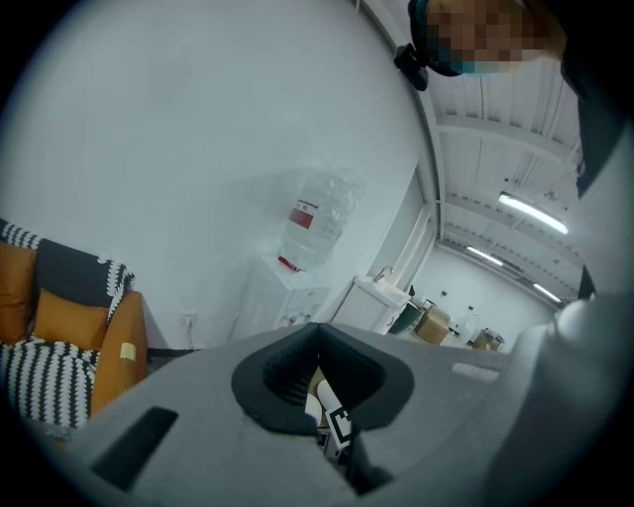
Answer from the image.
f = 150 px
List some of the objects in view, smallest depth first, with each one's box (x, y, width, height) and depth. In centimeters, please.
1. clear plastic water jug: [279, 168, 86, 102], 59.4 cm
2. white wall socket: [180, 310, 17, 17], 62.2 cm
3. white cabinet: [333, 277, 76, 58], 137.2 cm
4. cardboard box: [416, 306, 34, 39], 259.4 cm

